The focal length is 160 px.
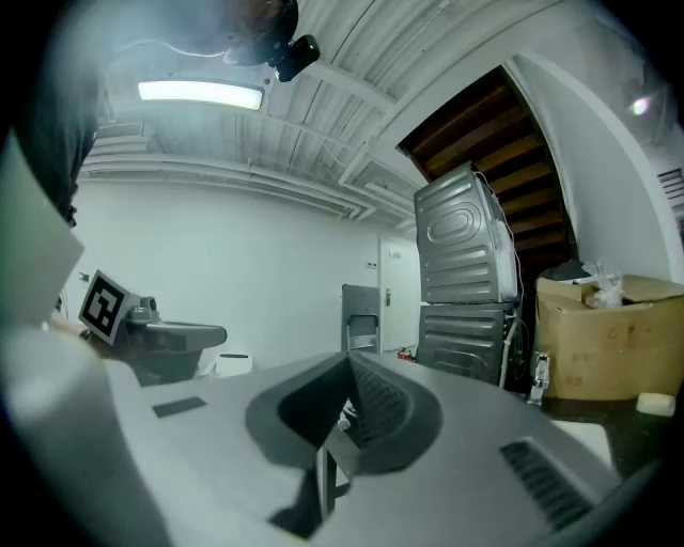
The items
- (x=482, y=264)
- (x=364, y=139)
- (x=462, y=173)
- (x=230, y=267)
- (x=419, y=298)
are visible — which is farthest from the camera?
(x=419, y=298)

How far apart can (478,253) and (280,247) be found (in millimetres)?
2085

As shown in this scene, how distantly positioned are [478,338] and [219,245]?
2554 millimetres

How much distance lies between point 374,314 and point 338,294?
2.042ft

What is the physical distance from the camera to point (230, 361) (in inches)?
50.08

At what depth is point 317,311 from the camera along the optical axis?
7.063ft

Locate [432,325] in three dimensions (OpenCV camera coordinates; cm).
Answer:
(52.7, 33.7, 89.8)

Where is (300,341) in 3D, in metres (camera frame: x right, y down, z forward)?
(-0.604, 0.929, 1.974)

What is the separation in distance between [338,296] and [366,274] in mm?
629

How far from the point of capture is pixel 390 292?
9.303 feet

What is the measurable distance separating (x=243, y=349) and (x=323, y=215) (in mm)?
2179

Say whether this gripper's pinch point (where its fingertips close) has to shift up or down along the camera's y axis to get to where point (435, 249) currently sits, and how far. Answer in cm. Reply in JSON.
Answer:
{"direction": "up", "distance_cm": 18.8}

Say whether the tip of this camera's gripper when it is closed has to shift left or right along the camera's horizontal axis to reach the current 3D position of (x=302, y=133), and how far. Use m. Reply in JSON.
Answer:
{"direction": "left", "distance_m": 0.473}

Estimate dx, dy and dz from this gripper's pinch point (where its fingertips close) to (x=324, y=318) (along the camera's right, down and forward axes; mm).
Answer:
(-306, 619, 2074)

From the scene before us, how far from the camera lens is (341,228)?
2558 millimetres

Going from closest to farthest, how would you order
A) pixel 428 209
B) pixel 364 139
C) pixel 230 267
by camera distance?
pixel 428 209
pixel 364 139
pixel 230 267

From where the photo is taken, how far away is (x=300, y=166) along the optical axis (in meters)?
1.91

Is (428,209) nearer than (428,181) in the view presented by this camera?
Yes

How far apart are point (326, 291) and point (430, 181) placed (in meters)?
1.93

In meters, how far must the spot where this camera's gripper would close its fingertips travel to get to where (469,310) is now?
0.90

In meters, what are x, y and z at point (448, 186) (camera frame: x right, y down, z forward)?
(0.656, -0.546, 0.871)

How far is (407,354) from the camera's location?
126.5cm

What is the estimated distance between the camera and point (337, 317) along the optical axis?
89.46 inches

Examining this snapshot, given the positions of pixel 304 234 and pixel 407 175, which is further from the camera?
pixel 304 234

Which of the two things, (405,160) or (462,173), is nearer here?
(462,173)

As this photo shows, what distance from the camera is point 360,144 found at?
1.59m

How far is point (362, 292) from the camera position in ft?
7.58
